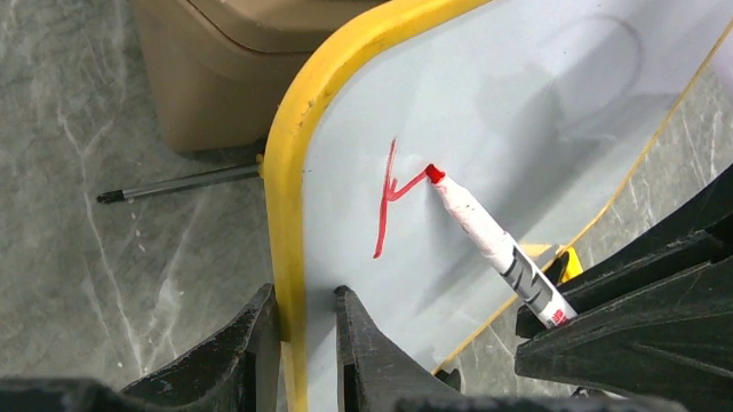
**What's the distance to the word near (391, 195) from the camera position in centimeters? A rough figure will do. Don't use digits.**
thirteen centimetres

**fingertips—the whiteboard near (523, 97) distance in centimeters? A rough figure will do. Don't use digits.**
nine centimetres

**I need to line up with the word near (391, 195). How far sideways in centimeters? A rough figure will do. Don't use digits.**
right by two centimetres

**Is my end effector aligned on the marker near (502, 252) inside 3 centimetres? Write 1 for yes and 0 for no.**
0

